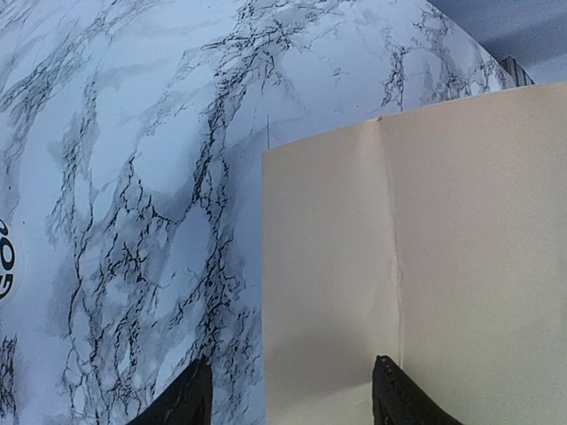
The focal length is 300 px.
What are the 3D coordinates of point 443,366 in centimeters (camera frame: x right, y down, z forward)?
(5.1, 4.9, 8.2)

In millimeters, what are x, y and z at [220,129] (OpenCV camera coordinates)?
(-48, -62, 198)

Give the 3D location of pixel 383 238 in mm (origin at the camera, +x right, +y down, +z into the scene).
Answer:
(34, 7, 106)

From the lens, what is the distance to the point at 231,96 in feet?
0.67

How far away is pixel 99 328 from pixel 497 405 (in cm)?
20.5

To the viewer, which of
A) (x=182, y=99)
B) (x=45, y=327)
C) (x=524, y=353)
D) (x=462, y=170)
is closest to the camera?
(x=524, y=353)

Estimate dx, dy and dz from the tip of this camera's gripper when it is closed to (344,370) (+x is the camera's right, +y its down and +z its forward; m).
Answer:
(0.020, 0.005, 0.010)

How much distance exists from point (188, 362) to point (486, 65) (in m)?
0.50

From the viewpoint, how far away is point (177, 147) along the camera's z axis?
187 millimetres

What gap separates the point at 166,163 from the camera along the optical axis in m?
0.18

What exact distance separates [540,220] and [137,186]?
0.21m

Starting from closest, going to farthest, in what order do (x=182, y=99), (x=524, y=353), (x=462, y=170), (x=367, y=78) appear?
(x=524, y=353), (x=462, y=170), (x=182, y=99), (x=367, y=78)

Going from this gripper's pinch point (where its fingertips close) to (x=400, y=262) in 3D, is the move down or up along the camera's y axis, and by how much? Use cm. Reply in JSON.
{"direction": "up", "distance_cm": 3.8}

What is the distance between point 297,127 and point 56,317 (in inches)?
8.45

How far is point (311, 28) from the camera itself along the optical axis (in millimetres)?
241

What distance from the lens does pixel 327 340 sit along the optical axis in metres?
0.11

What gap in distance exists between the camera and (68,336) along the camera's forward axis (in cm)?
14.4

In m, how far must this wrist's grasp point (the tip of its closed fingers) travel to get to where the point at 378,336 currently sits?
0.03

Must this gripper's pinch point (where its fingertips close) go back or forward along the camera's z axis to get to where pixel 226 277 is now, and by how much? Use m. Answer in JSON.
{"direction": "forward", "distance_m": 0.089}

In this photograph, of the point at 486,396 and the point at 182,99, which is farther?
the point at 182,99

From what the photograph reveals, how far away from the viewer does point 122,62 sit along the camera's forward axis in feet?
0.60

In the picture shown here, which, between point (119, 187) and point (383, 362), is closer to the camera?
point (383, 362)

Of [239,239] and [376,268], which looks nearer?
[376,268]

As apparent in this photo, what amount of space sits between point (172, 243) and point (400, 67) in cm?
26.9

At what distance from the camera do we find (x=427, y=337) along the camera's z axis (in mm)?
88

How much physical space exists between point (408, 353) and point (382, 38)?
0.30 metres

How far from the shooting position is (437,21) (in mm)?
315
